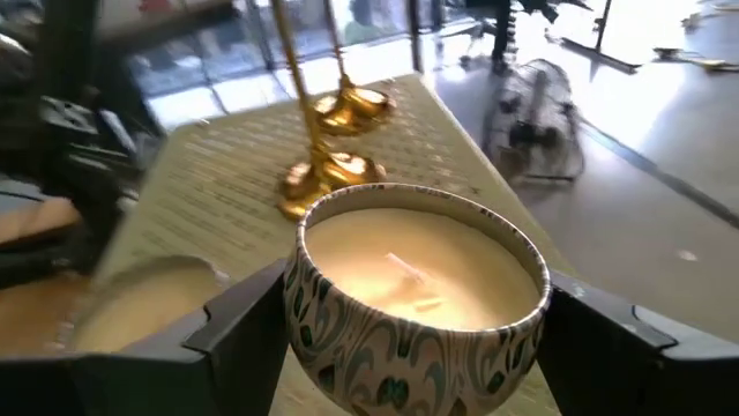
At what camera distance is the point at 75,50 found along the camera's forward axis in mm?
384

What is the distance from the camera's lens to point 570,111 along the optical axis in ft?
5.23

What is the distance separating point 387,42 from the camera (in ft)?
11.06

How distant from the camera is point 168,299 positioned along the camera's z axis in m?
0.14

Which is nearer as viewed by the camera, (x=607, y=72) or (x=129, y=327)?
(x=129, y=327)

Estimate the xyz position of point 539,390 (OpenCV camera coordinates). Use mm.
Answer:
(57, 64, 131)

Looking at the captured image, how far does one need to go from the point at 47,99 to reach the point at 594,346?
494 millimetres

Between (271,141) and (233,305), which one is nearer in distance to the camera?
(233,305)

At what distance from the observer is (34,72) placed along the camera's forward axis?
37.5cm

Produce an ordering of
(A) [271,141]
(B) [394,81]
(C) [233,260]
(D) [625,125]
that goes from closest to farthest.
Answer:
(C) [233,260] → (A) [271,141] → (B) [394,81] → (D) [625,125]

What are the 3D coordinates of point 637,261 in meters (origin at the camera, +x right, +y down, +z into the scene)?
(0.941, 0.192, 1.337)

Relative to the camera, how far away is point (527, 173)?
156.0cm

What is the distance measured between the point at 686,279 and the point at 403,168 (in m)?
1.47

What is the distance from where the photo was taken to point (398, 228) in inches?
4.22

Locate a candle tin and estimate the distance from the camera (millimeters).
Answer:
(417, 294), 92 millimeters

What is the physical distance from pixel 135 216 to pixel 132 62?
73.4 cm

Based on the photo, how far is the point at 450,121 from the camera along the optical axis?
271mm

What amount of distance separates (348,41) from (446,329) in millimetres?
3587
